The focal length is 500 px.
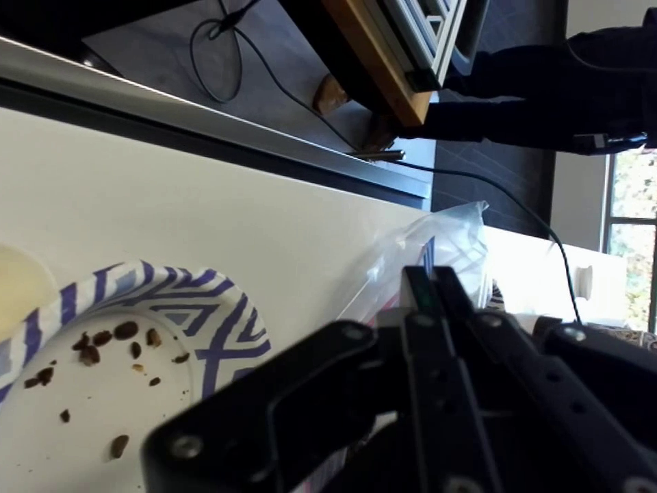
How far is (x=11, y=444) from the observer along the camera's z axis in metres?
0.194

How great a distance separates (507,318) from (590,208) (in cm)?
419.0

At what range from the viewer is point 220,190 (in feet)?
0.901

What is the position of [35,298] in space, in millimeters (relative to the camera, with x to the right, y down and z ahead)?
(-110, 19, 190)

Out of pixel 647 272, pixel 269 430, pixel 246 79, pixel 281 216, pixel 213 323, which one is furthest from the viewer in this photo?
pixel 647 272

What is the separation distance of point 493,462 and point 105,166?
202mm

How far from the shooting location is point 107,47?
3.450 feet

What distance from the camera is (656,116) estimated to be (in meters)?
1.237

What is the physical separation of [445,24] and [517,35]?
310.0 centimetres

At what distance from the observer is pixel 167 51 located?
1.171 metres

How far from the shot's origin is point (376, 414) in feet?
0.412

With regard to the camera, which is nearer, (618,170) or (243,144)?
(243,144)

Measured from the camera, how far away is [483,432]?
8.0 centimetres

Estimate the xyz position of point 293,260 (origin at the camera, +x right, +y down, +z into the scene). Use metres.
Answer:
(-0.023, 0.009, 0.330)

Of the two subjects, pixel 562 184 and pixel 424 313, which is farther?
pixel 562 184

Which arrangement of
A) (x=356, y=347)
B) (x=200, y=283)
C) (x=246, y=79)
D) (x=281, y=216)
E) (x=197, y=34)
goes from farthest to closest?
(x=246, y=79)
(x=197, y=34)
(x=281, y=216)
(x=200, y=283)
(x=356, y=347)

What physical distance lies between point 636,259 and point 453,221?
4.026 m

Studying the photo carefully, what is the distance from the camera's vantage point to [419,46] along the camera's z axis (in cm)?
58.0

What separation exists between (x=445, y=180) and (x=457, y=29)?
193.8 cm

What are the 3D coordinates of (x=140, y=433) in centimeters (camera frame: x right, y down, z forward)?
(-9.0, 9.0, 24.2)

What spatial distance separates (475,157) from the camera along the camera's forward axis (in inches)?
113.92

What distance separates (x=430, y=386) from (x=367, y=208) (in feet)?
1.012
